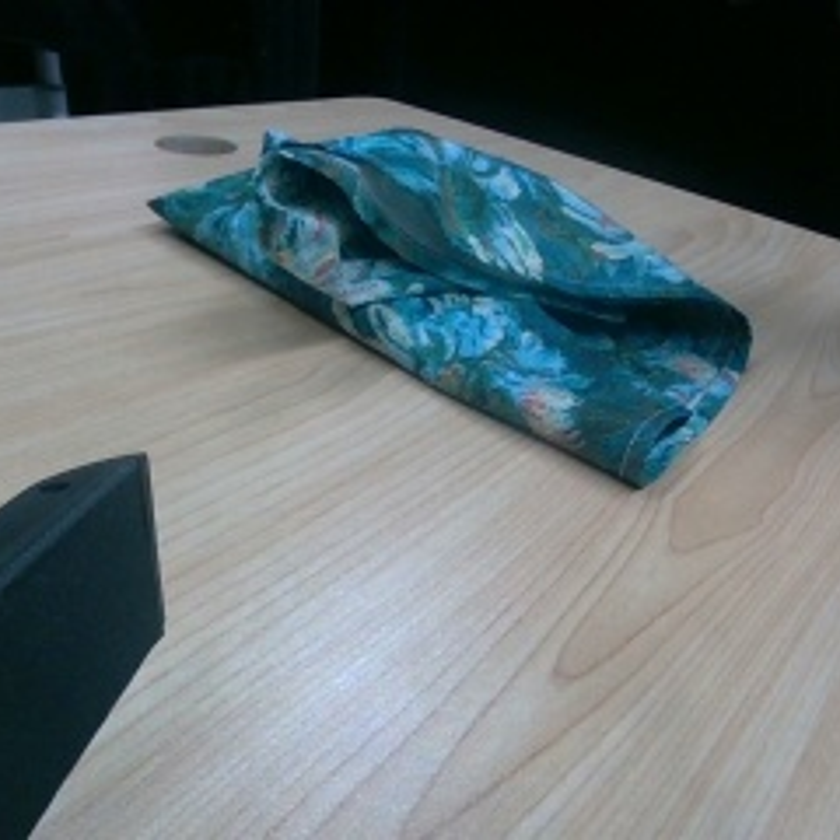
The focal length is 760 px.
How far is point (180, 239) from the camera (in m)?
0.343
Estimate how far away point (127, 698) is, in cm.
14.6
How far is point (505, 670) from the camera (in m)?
0.163
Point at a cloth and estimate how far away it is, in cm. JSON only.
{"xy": [425, 243], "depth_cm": 27.3}
